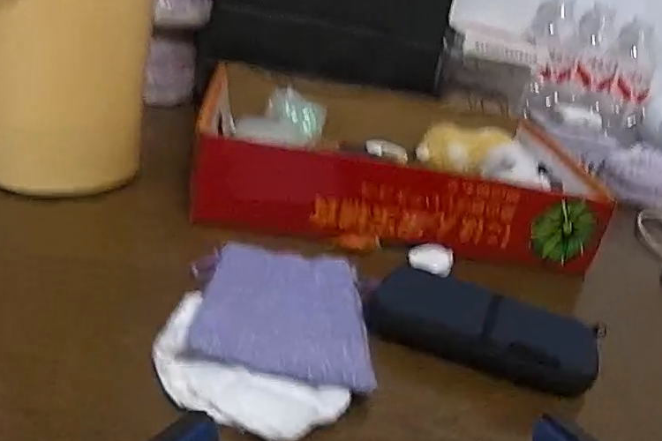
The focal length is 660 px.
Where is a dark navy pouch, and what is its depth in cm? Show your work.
Pixel: (483, 329)
Edges: (366, 291), (598, 368)
Size in the image = sqrt((598 - 366)**2 + (368 - 291)**2) = 244 px
Actual size ~ 14.3 cm
Depth = focal length * actual size / size in the image = 660 * 14.3 / 244 = 38.7 cm
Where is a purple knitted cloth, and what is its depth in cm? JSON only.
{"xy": [280, 316], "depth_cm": 36.1}
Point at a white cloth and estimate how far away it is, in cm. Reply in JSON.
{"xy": [244, 395], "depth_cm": 29.8}
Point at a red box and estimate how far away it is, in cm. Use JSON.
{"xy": [394, 219], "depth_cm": 47.8}
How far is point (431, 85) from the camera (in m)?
0.710
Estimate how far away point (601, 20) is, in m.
0.785
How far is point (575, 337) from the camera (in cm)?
38.5
